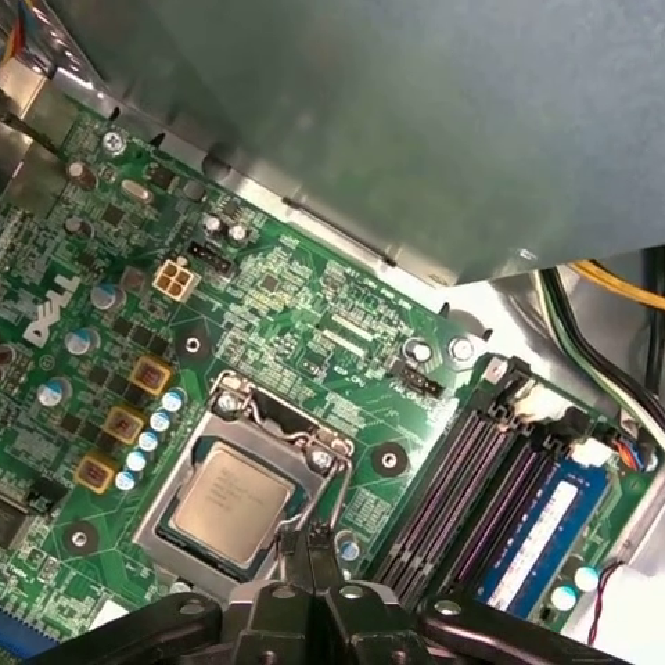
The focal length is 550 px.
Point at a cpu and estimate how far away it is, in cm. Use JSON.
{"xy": [233, 506], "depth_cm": 17.7}
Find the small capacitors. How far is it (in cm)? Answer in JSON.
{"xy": [157, 419], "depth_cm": 17.4}
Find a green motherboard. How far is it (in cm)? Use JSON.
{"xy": [39, 417], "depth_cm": 18.1}
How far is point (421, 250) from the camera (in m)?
0.155
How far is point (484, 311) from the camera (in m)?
0.190
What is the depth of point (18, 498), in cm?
18.2
